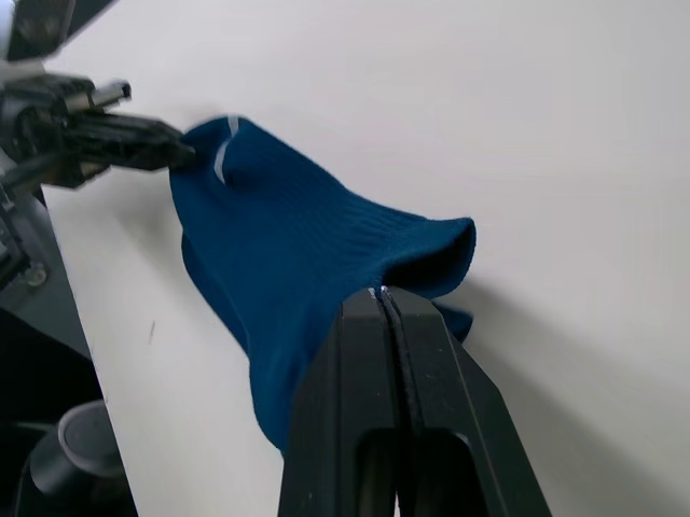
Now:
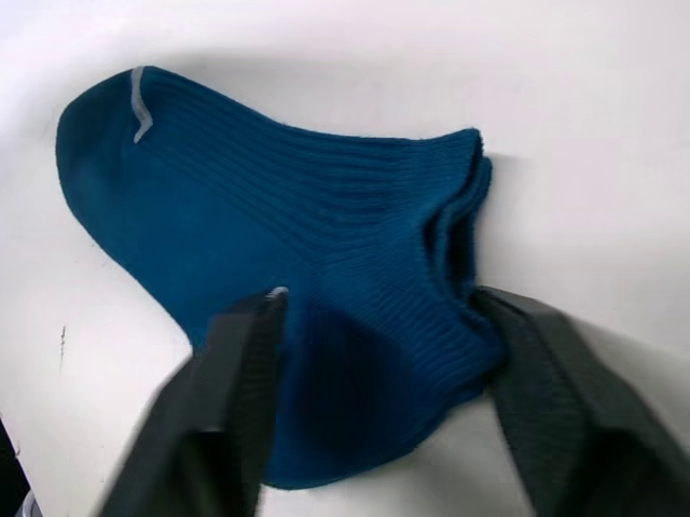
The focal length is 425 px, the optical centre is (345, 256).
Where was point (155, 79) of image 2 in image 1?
[258, 134]
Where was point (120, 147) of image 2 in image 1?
[217, 174]
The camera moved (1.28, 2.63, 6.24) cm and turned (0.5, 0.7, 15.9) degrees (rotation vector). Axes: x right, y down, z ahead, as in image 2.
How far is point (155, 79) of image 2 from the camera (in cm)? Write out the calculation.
In image 1: (258, 134)
Lens distortion: small
Corrected for the turn = (258, 134) rotated by (-0.5, -0.7, -15.9) degrees = (223, 167)
Parallax in y = 167 - 79 = 88 px
Pixels from centre = 167 - 256 = -89 px
Depth = (focal length * move down - pixels from centre * move ahead) / parallax = (425 * 2.63 - (-89) * 6.24) / 88 = (1117.75 - (-555.36)) / 88 = 1673.11 / 88 = 19.0 cm
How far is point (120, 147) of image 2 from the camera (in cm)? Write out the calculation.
In image 1: (217, 174)
Lens distortion: small
Corrected for the turn = (217, 174) rotated by (-0.5, -0.7, -15.9) degrees = (194, 216)
Parallax in x = 194 - 120 = 74 px
Pixels from centre = 194 - 345 = -151 px
Depth = (focal length * move right - pixels from centre * move ahead) / parallax = (425 * 1.28 - (-151) * 6.24) / 74 = (544 - (-942.24)) / 74 = 1486.24 / 74 = 20.1 cm
